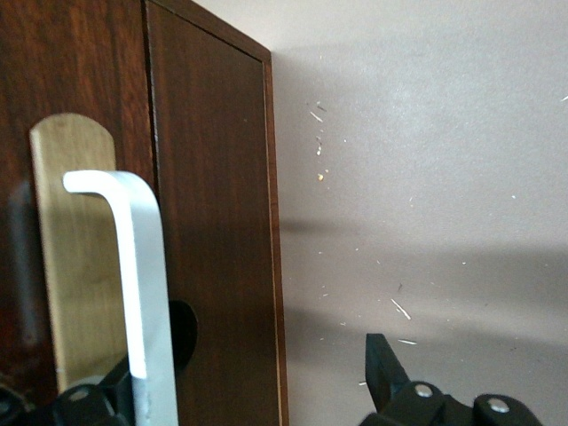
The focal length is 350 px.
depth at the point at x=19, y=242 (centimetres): 11
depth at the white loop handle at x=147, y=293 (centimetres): 11
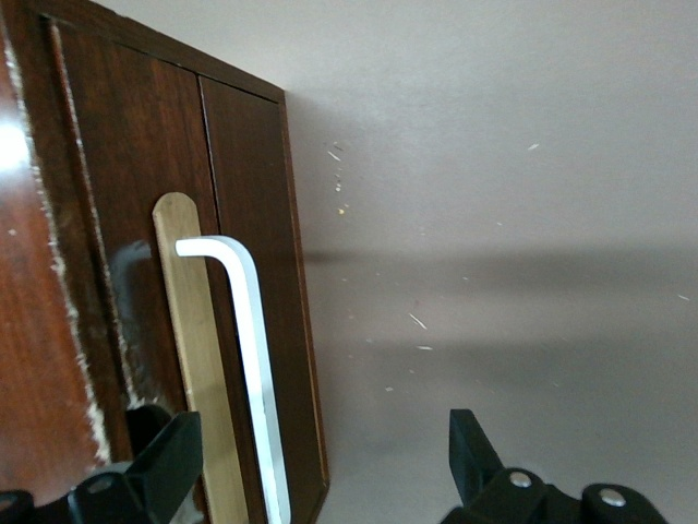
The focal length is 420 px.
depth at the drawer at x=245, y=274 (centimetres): 18
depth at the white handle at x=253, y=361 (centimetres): 18
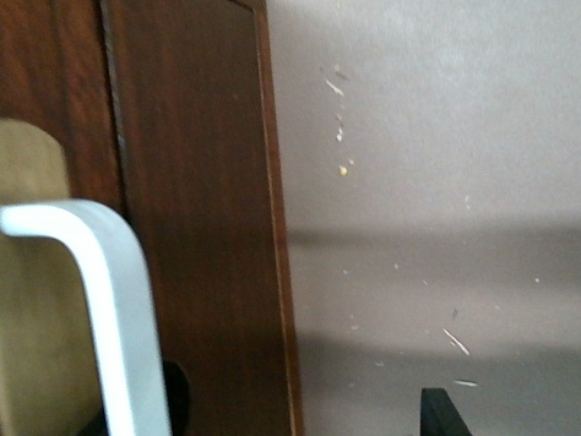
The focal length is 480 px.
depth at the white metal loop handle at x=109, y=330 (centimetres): 10
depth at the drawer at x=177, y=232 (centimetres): 18
